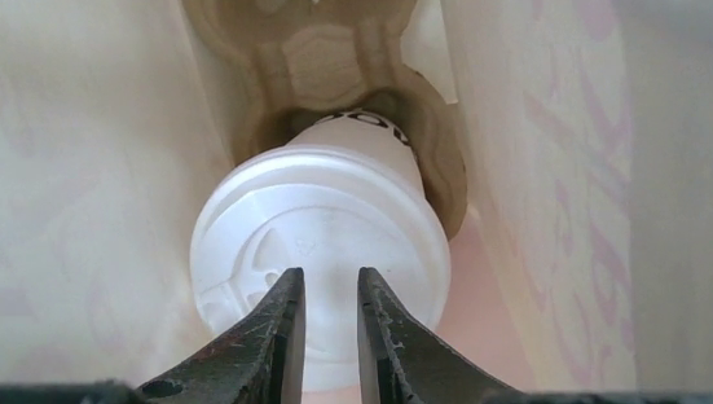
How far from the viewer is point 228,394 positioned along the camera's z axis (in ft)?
0.233

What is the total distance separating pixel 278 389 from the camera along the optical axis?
0.096 metres

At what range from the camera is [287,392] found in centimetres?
10.8

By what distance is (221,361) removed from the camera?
0.279 feet

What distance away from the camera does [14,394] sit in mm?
33
